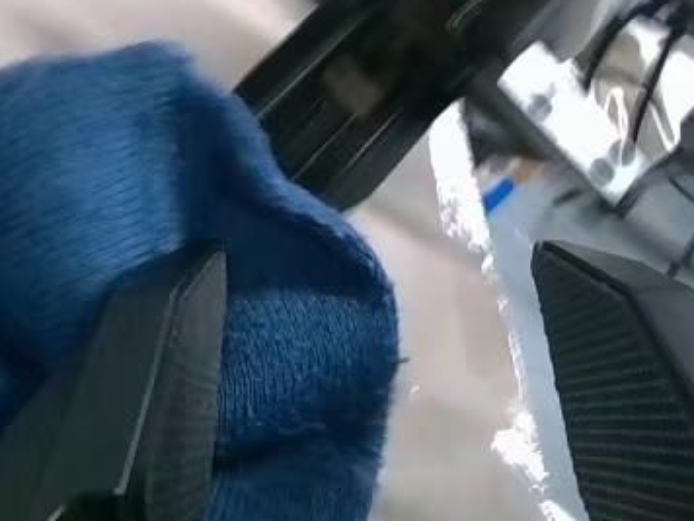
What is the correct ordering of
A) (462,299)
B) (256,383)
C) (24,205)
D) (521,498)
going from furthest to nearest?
(462,299) > (521,498) > (256,383) > (24,205)

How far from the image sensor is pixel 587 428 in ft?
0.299

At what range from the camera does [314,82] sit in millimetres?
140

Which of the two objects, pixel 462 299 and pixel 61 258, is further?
pixel 462 299

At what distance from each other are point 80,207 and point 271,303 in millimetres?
32

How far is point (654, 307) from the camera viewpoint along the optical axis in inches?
3.05

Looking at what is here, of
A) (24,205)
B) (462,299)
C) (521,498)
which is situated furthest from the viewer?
(462,299)

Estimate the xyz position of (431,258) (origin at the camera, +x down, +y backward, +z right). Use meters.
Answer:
(0.000, -0.217, 0.024)

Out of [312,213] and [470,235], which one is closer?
[312,213]

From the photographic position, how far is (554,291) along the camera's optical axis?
4.15 inches

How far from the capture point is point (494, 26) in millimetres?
141

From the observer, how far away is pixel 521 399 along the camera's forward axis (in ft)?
0.638

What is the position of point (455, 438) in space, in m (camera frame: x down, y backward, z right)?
(0.040, -0.174, 0.024)

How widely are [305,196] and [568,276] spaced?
38 millimetres

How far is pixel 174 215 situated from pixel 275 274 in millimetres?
17

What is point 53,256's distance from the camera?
0.280 ft

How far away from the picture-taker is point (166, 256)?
0.340 feet

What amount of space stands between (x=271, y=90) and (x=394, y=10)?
0.028m

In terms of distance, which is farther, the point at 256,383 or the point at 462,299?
the point at 462,299

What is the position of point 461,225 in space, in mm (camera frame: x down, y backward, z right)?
(-11, -240, 35)

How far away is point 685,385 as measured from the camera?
0.068m

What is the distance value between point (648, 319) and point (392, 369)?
3.6 centimetres

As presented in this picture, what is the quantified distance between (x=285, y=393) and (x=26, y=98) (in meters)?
0.048
